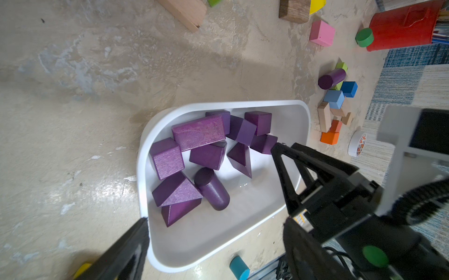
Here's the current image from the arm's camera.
[request] Is the purple cylinder at (x=211, y=188) less than 5.2cm away from the gripper tips or not?
A: No B: Yes
[reply] A: No
[request] How far do I shift left or right to line up with the white storage bin at (x=175, y=256)?
A: 4.5cm to the left B: 4.5cm to the right
[reply] A: 4.5cm to the left
[request] To point my fingers straight at the white storage bin at (x=175, y=256), up or down in my image?
A: down B: up
[reply] A: down
